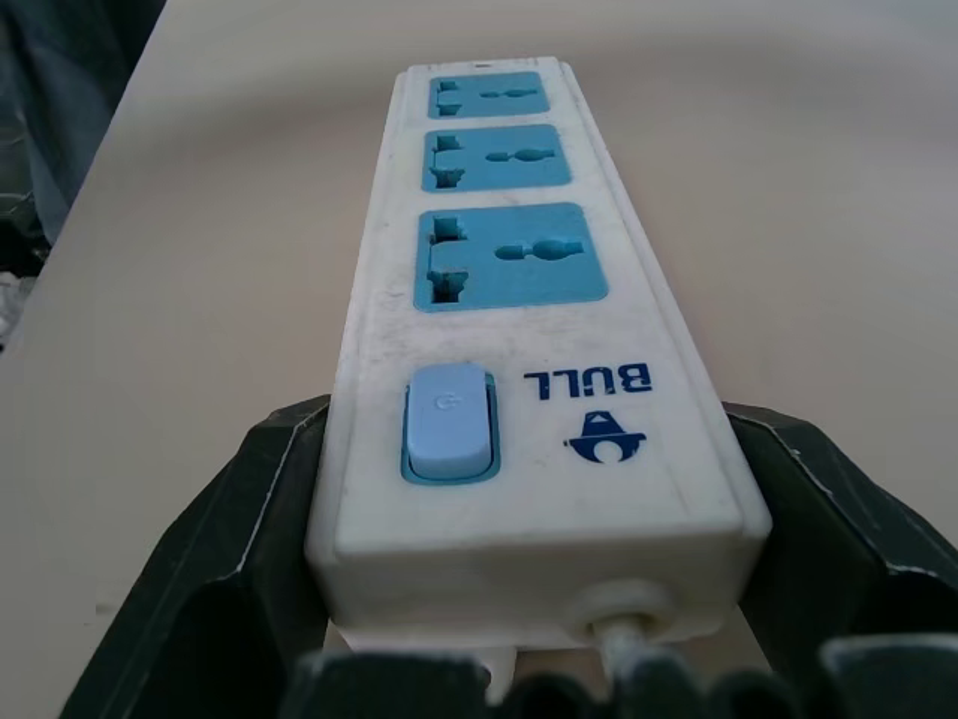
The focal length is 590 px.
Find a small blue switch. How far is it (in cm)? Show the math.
Location: (446, 411)
Edge pixels: (407, 422), (490, 422)
Apparent size = 490 - 407 = 83 px
Actual size ≈ 1.0 cm
Depth = focal length × actual size / apparent size = 590 × 1.0 / 83 = 7.1 cm
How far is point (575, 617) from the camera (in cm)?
7.3
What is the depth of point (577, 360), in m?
0.08
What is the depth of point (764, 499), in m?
0.07
